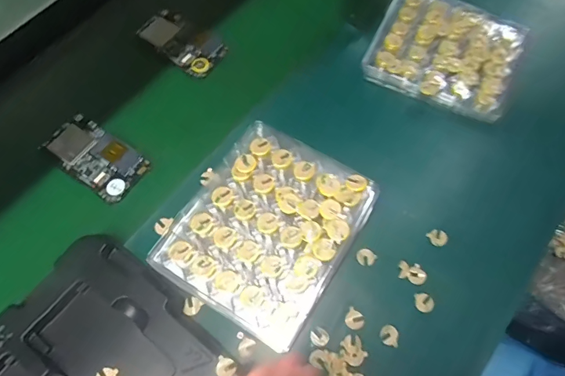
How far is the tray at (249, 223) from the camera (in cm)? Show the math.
Opposite edges: (320, 152), (215, 310)
Actual size ~ 17.5 cm
Size in the image = sqrt((320 - 215)**2 + (310 - 152)**2) = 190 px
Focal length ~ 400 px
Depth = focal length * actual size / size in the image = 400 * 17.5 / 190 = 36.8 cm
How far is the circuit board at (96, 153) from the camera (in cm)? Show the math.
Opposite edges: (57, 129), (133, 185)
Actual size ~ 11.0 cm
Size in the image = sqrt((133 - 57)**2 + (185 - 129)**2) = 94 px
Depth = focal length * actual size / size in the image = 400 * 11.0 / 94 = 46.8 cm
